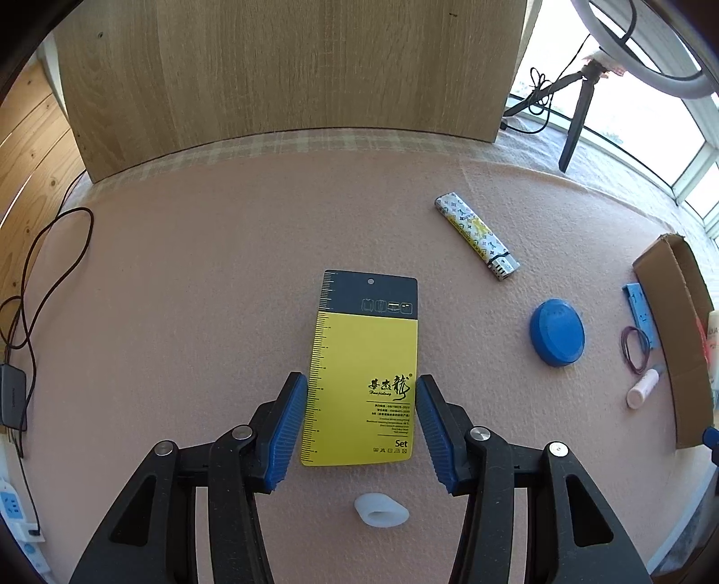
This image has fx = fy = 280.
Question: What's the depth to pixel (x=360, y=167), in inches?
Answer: 9 inches

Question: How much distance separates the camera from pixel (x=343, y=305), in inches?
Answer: 5 inches

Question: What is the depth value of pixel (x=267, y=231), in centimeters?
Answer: 18 centimeters

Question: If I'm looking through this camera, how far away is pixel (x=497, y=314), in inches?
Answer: 7 inches

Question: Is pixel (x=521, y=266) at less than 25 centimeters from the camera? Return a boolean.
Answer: true

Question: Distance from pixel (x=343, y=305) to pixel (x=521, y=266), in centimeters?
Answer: 15 centimeters

